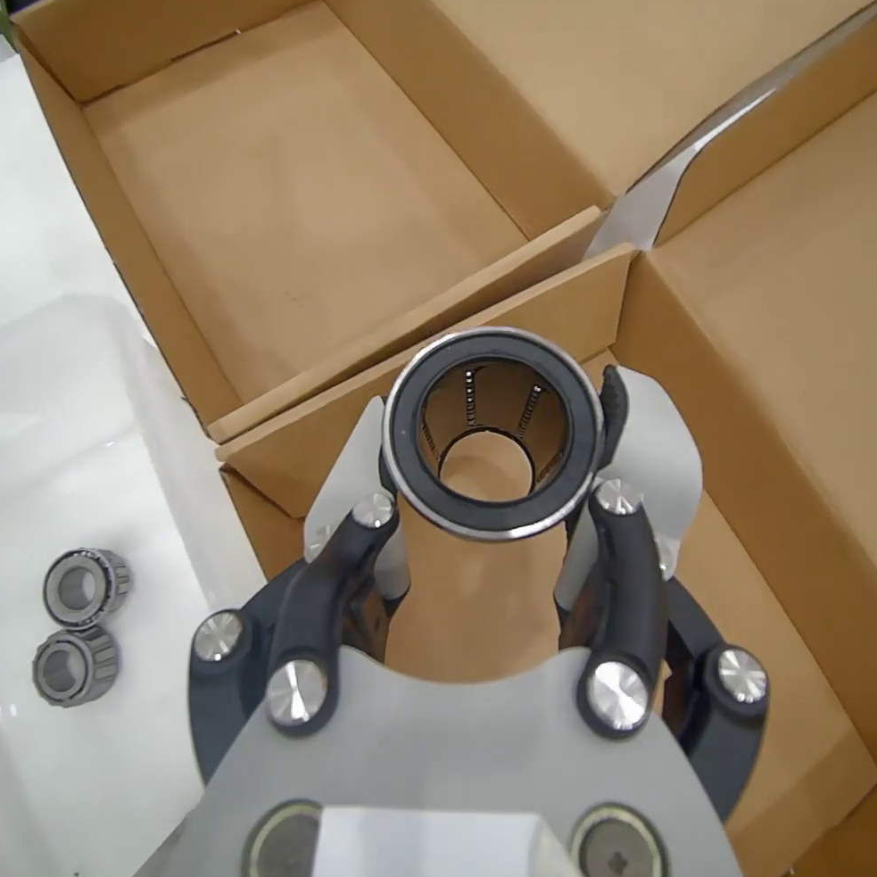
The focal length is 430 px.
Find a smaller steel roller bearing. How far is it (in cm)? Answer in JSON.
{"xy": [87, 583], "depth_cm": 20.1}
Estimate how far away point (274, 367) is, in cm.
23.8
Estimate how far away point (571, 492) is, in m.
0.092
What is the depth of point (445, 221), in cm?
26.7
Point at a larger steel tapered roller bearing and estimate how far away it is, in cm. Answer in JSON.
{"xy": [500, 380], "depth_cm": 11.0}
